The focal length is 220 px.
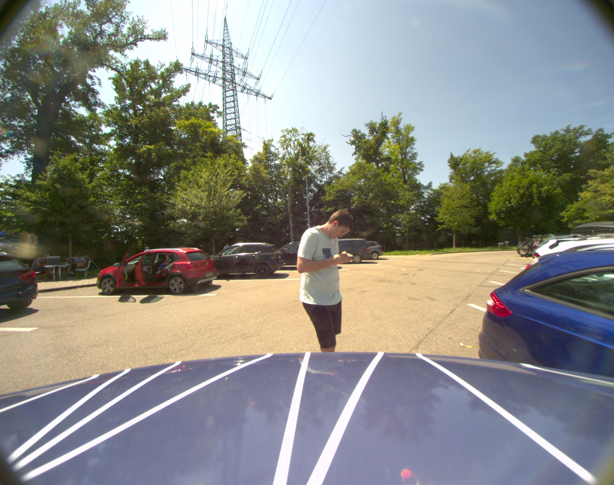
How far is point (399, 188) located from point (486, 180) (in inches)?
728

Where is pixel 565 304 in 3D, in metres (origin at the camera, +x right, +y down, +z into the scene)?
(1.66, 0.38, 1.39)

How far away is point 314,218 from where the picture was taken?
27.6 m

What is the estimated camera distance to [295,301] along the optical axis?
1988mm

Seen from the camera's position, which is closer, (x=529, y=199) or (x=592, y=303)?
(x=592, y=303)

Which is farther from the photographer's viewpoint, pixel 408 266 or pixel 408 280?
pixel 408 266

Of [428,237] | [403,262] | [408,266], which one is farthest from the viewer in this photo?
[428,237]

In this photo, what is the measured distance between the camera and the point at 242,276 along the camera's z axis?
957 cm

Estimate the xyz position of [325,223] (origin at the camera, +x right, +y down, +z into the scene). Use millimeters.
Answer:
(2247, -2852, 28219)

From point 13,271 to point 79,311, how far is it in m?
1.65

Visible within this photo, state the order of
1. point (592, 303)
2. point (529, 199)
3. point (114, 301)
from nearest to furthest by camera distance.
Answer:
point (592, 303) < point (114, 301) < point (529, 199)

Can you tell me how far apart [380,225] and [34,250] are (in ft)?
100

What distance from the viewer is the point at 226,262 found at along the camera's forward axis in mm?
9557

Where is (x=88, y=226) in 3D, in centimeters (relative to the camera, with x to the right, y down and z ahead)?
(-1316, -112, 1292)

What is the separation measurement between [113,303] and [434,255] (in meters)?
22.8

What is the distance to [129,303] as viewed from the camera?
6531mm

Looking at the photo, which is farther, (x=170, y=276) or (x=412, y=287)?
(x=412, y=287)

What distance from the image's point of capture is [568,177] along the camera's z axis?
43.5 metres

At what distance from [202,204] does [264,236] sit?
9.00m

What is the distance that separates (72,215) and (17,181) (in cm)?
1392

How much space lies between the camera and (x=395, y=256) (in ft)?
66.6

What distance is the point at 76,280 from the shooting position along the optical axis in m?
11.1

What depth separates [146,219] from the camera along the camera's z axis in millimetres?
20584
